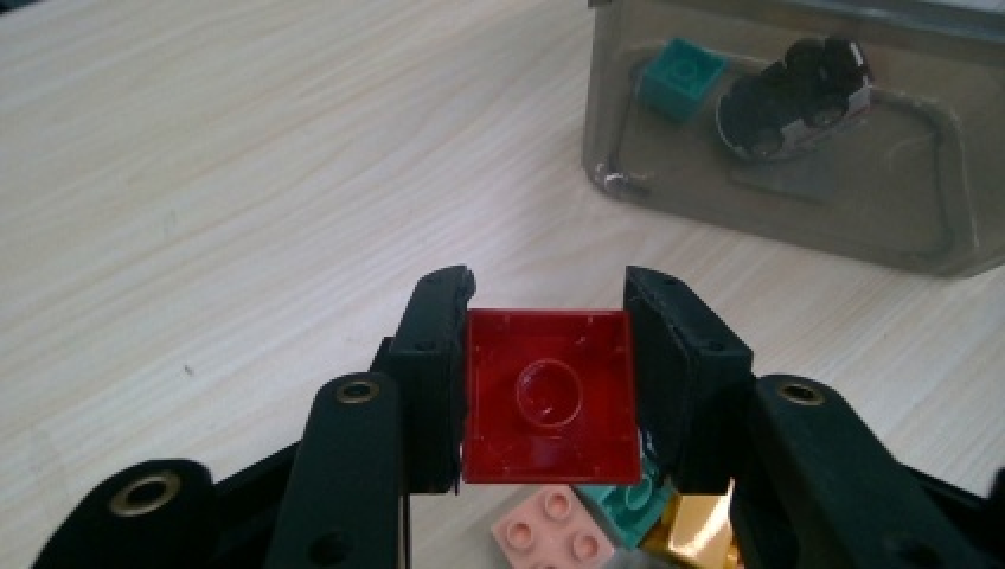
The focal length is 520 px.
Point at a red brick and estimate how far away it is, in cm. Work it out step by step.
Position in the image: (546, 397)
Opposite edges: (551, 311), (551, 482)
Span in pixels = 482 - 311 = 171 px
Physical span ≈ 3.1 cm
Distance from the camera = focal length · physical span / span in pixels = 520 · 3.1 / 171 = 9.4 cm
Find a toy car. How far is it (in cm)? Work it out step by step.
Position in the image: (792, 100)
Opposite edges: (773, 63), (814, 135)
Span in pixels = √((814 - 773)² + (135 - 63)²) = 83 px
Physical span ≈ 4.2 cm
Distance from the camera = focal length · physical span / span in pixels = 520 · 4.2 / 83 = 26.3 cm
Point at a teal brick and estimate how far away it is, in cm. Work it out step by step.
Position in the image: (679, 77)
Opposite edges: (662, 113), (695, 45)
Span in pixels = √((695 - 662)² + (113 - 45)²) = 76 px
Physical span ≈ 4.0 cm
Distance from the camera = focal length · physical span / span in pixels = 520 · 4.0 / 76 = 27.4 cm
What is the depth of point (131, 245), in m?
0.251
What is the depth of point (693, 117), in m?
0.277
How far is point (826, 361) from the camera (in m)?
0.225
